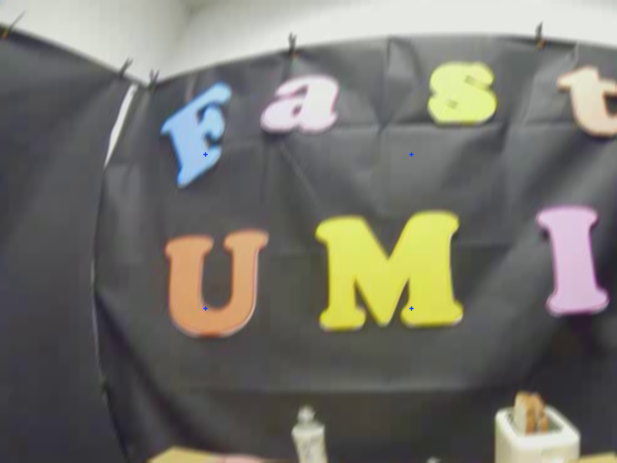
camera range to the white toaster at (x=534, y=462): 0.451 meters.
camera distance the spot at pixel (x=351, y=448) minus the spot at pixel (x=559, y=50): -0.158 meters.
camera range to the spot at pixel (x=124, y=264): 1.145 meters.
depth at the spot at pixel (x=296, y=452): 0.891 meters.
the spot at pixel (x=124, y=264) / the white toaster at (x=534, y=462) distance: 1.189 meters.
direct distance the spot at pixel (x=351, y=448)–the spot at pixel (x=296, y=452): 0.150 meters.
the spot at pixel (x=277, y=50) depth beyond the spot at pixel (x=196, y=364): 0.245 meters.
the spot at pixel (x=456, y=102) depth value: 1.037 meters.
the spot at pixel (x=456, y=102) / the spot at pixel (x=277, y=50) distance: 0.653 meters.
